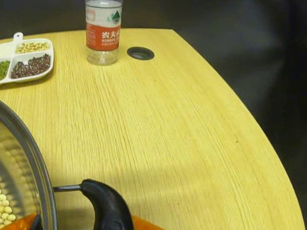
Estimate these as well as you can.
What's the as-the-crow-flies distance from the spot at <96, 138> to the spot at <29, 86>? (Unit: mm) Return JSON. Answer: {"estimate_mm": 159}
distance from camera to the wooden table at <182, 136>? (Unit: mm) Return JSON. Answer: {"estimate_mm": 271}
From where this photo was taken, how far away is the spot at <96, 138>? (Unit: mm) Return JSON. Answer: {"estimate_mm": 242}
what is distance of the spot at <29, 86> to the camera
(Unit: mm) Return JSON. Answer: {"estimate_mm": 292}
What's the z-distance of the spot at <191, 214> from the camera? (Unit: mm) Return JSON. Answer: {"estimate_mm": 194}
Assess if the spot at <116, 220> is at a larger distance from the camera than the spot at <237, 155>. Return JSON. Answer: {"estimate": false}
